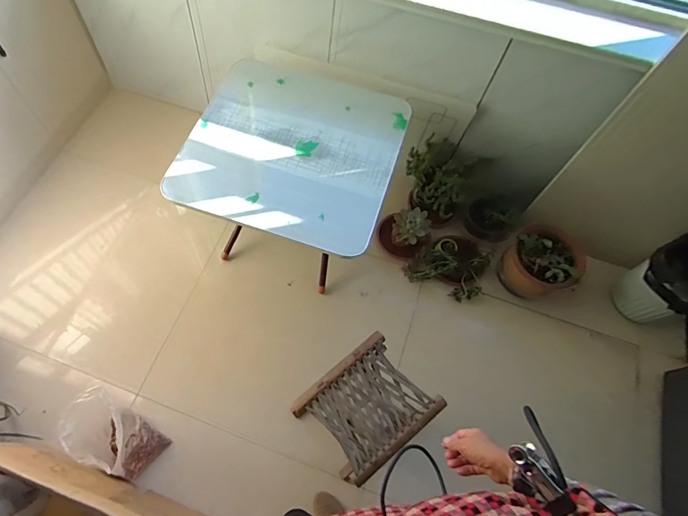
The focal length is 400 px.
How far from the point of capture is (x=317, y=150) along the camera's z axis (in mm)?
1225

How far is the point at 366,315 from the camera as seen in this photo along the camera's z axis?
155.8 centimetres

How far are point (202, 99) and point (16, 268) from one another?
1122 millimetres

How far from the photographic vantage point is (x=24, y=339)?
5.510 feet

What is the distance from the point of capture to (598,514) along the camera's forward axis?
272 mm

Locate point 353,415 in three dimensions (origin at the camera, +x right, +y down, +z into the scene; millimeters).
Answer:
(20, 422, 1039)

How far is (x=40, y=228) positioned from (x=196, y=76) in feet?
3.246

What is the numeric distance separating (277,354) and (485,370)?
31.12 inches

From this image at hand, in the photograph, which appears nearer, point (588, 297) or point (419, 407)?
point (419, 407)

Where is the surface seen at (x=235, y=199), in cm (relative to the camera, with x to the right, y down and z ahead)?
(-30.8, -15.9, 108.9)

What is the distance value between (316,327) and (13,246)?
134.6 cm

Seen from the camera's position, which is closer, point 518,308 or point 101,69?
point 518,308

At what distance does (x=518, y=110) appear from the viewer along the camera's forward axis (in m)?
1.523

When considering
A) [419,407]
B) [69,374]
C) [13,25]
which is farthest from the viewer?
[69,374]

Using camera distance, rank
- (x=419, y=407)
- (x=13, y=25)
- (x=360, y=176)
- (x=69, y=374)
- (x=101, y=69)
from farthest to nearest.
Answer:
(x=101, y=69)
(x=69, y=374)
(x=13, y=25)
(x=360, y=176)
(x=419, y=407)

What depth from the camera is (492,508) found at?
0.990ft

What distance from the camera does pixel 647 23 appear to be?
142.0 cm

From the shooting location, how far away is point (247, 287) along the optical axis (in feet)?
5.054

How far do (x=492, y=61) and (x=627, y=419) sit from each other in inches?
53.17

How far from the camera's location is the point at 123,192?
2.194 meters

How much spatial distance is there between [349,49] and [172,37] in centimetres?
74.1

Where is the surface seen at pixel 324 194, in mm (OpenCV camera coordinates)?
(-65, -180, 1173)

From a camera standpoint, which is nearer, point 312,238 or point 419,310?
point 312,238
